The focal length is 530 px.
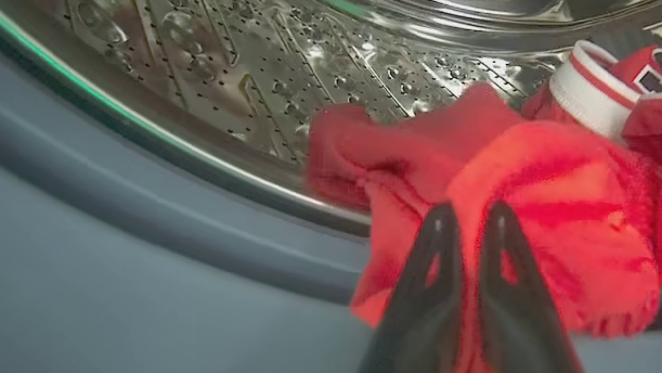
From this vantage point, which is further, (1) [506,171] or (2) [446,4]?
(2) [446,4]

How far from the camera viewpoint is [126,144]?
0.565 feet

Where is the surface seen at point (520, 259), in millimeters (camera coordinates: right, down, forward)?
(31, 12, 83)

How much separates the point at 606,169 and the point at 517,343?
2.32 inches

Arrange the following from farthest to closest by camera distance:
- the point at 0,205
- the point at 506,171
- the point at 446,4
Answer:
the point at 446,4, the point at 0,205, the point at 506,171

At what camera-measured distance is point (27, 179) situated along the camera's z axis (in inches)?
5.77

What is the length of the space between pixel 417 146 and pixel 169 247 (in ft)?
0.248

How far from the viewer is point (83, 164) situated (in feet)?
0.521

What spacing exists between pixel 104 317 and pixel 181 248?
0.028 metres

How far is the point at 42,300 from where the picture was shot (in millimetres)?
134

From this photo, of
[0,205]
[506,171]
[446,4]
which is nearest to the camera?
[506,171]

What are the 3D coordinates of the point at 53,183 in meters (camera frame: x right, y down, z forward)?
(-0.066, -0.001, 0.150)

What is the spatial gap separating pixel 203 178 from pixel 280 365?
0.065 m

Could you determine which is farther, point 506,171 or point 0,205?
point 0,205

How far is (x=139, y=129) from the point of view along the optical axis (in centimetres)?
17.4

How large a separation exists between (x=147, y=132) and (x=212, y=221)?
0.033 meters

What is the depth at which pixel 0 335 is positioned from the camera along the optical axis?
124 millimetres

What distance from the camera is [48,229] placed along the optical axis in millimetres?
144

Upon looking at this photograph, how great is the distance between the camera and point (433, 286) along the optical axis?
0.082 metres

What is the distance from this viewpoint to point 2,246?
0.440 ft

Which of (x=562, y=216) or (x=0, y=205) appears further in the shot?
(x=0, y=205)

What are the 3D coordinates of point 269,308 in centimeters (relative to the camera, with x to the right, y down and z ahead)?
(-1.6, 3.5, 16.0)

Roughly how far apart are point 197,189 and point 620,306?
12.6cm
